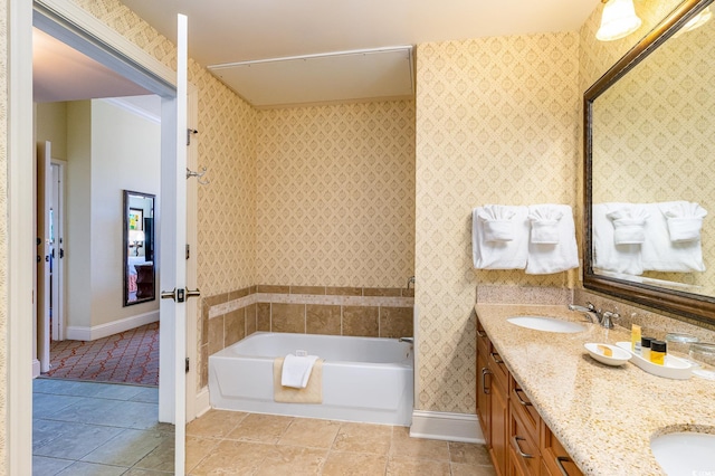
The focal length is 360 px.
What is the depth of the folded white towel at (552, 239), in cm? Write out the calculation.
Edge pixels: (551, 204), (551, 274)
Real span ≈ 39.6 cm
Apparent span = 274 - 204 = 70 px
Depth = focal length × real span / apparent span = 360 × 39.6 / 70 = 203.7 cm
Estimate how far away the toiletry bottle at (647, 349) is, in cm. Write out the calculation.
Edge pixels: (651, 337), (645, 359)
Real span ≈ 7.3 cm
Apparent span = √((651 - 645)² + (359 - 337)²) = 23 px
Depth = focal length × real span / apparent span = 360 × 7.3 / 23 = 114.3 cm
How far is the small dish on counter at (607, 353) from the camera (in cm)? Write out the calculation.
Edge pixels: (584, 346), (631, 356)
Real span ≈ 15.6 cm
Apparent span = √((631 - 584)² + (356 - 346)²) = 48 px
Depth = focal length × real span / apparent span = 360 × 15.6 / 48 = 117.0 cm
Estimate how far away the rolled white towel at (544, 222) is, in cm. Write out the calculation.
Edge pixels: (546, 205), (546, 244)
Real span ≈ 22.2 cm
Apparent span = 244 - 205 = 39 px
Depth = focal length × real span / apparent span = 360 × 22.2 / 39 = 204.9 cm
